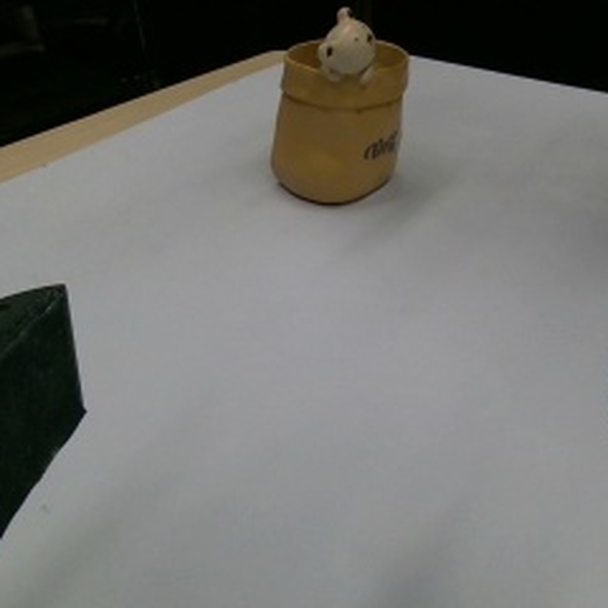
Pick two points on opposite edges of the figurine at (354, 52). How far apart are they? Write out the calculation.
True span: about 2.6 cm
Edges: (327, 37), (371, 62)
Span in the image = sqrt((371 - 327)^2 + (62 - 37)^2) = 51 px
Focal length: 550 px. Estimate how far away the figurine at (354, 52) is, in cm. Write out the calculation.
Depth = focal length * true span / span in the image = 550 * 2.6 / 51 = 28.0 cm
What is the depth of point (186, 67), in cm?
158.0
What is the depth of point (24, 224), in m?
0.320
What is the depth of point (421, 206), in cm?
34.0
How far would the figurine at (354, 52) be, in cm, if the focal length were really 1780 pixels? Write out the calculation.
Depth = focal length * true span / span in the image = 1780 * 2.6 / 51 = 90.7 cm
